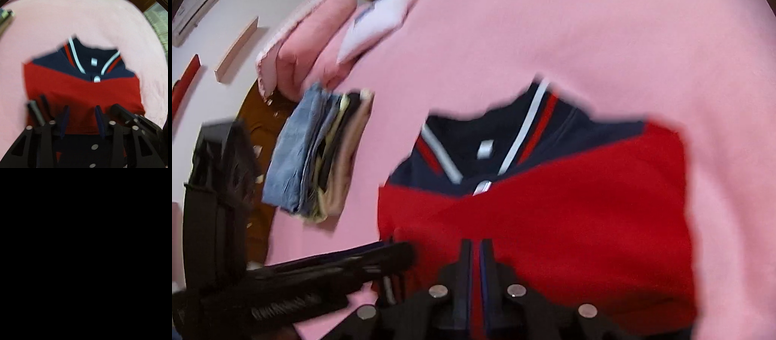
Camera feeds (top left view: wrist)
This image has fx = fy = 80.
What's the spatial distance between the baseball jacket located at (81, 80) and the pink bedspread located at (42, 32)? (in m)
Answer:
approx. 0.15 m
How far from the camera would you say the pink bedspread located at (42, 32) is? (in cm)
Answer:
approx. 14 cm
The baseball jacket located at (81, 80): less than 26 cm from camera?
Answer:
yes
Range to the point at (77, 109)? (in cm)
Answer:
approx. 13 cm
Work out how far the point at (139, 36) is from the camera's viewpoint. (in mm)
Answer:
approx. 244 mm
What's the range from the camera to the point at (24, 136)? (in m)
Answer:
approx. 0.05 m
